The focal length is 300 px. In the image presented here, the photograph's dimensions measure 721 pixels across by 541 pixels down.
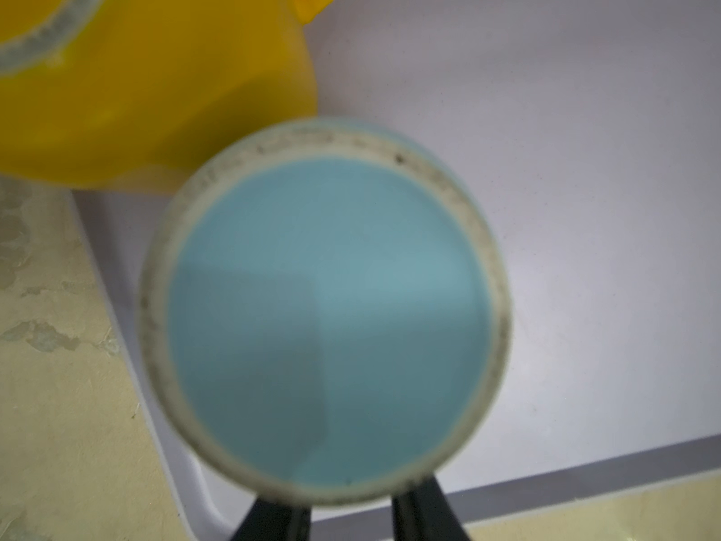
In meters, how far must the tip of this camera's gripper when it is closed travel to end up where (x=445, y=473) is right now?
0.107

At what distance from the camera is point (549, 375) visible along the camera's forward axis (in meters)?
0.161

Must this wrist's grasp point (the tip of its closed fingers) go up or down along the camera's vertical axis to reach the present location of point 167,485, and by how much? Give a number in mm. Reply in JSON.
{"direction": "down", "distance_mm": 67}

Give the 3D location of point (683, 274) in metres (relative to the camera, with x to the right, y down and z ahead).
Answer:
(0.161, 0.002, 0.151)

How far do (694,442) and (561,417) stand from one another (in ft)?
0.246

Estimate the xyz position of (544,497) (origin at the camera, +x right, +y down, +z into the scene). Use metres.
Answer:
(0.098, 0.113, 0.165)

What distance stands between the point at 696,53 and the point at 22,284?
0.338 meters

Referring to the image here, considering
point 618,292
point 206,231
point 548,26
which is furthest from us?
point 618,292

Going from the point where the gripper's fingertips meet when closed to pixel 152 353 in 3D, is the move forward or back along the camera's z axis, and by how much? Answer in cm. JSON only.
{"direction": "back", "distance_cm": 4.8}

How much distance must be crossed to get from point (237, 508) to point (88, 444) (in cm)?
8.9

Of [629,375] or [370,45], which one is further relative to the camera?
[629,375]

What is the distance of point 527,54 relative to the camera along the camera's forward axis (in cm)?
13.2

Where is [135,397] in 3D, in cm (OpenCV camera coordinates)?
(-12.2, 6.4, 16.6)

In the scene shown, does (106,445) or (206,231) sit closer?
(206,231)

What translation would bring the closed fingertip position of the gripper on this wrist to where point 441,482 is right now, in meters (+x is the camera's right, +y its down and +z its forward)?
(0.046, 0.062, 0.077)

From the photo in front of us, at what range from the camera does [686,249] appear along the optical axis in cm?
14.8

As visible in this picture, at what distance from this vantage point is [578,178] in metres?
0.142

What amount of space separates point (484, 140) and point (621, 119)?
6.4 cm

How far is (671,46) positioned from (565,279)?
10.6 centimetres

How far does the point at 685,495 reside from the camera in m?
0.178

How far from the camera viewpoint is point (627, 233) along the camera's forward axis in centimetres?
14.7

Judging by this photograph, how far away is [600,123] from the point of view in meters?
0.138

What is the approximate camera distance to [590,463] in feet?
0.560

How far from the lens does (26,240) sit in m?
0.150

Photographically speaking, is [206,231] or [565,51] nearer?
[206,231]

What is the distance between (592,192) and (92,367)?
0.878 feet

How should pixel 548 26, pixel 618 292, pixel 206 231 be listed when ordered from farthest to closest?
1. pixel 618 292
2. pixel 548 26
3. pixel 206 231
